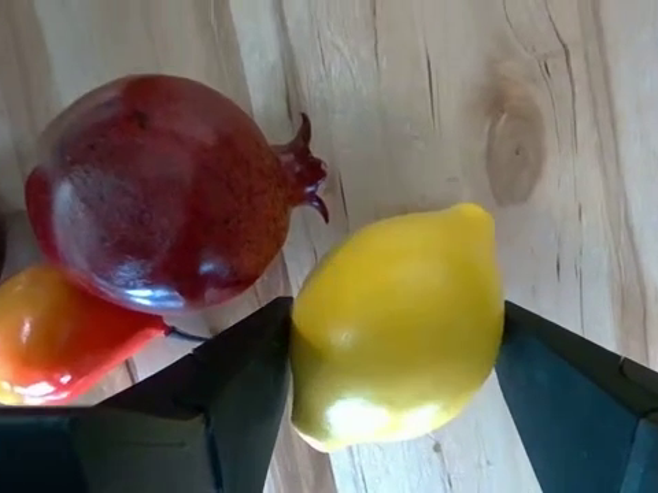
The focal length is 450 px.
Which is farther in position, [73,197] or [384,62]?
[384,62]

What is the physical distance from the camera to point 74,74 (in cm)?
10.8

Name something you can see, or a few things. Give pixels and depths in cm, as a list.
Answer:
- orange-red pear (44, 344): 8.9 cm
- yellow lemon (396, 326): 8.2 cm
- pomegranate (162, 193): 7.3 cm
- wooden table (627, 165): 11.7 cm

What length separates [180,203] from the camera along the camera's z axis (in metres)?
0.07

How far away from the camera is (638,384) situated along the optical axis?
62 mm

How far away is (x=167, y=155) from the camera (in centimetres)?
7.2

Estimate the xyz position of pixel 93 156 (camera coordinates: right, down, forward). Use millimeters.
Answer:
(-37, -14, 72)

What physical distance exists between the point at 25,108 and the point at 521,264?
130 millimetres

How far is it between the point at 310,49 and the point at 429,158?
0.131ft

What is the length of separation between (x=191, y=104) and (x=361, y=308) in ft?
0.15

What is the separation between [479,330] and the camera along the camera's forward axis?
0.09m

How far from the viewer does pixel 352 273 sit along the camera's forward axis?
0.284ft

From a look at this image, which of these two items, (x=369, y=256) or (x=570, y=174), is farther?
(x=570, y=174)

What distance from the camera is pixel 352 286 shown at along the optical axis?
0.279 ft

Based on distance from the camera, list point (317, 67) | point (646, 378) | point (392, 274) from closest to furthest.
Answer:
point (646, 378) → point (392, 274) → point (317, 67)

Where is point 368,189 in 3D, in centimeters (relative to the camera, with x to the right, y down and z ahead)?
(1.0, -1.5, 11.4)

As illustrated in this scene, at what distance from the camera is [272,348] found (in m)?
0.08

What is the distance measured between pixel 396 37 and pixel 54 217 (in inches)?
3.36
